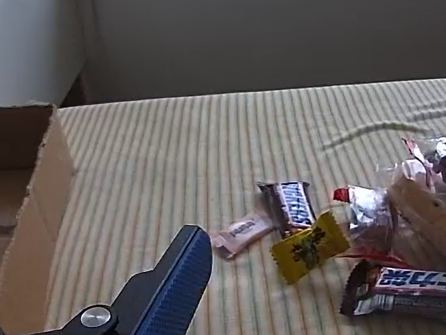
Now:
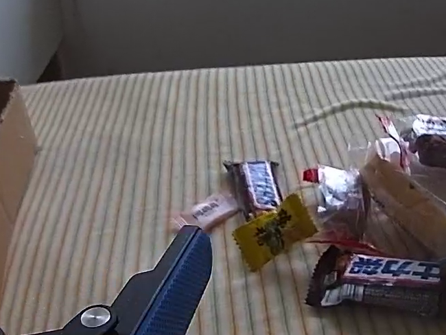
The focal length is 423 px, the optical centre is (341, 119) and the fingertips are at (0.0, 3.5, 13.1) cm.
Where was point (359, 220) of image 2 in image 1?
[388, 236]
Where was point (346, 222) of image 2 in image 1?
[376, 238]
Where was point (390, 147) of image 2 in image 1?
[414, 167]
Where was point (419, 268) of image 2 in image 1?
[444, 278]
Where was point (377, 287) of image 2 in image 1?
[406, 297]
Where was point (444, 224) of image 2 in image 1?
out of view
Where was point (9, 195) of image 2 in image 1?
[51, 215]
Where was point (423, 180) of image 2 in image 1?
out of view
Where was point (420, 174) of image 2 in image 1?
[444, 192]
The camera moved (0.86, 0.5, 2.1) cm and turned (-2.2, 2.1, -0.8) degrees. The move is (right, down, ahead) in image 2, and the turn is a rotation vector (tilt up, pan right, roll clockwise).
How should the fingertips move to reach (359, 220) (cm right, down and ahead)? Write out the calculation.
In image 1: (388, 236)
Lens distortion: too large to triangulate
Depth by eye: about 25.3 cm
Right of the camera: about 1.1 cm
Down from the camera: about 6.2 cm
Offset = (right, down, depth) - fingertips = (1.1, 6.2, 25.3) - (0.0, 3.5, 13.1) = (1.1, 2.7, 12.2) cm
Between the fingers? no
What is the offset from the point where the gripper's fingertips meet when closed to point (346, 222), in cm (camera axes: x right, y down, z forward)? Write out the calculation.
In image 1: (376, 238)
Lens distortion: small
Corrected for the turn = (376, 238) rotated by (2.2, -2.1, 0.8) degrees = (359, 221)
Parallax in x = 359 - 346 = 13 px
Pixels from centre = 359 - 341 = 18 px
Depth = (focal length * move right - pixels from centre * move ahead) / parallax = (423 * 0.86 - 18 * 2.1) / 13 = (363.78 - 37.8) / 13 = 325.98 / 13 = 25.1 cm
Right of the camera: about 0.3 cm
Down from the camera: about 6.3 cm
Offset = (right, down, depth) - fingertips = (0.3, 6.3, 25.1) - (0.0, 3.5, 13.1) = (0.3, 2.8, 12.0) cm
Between the fingers? no
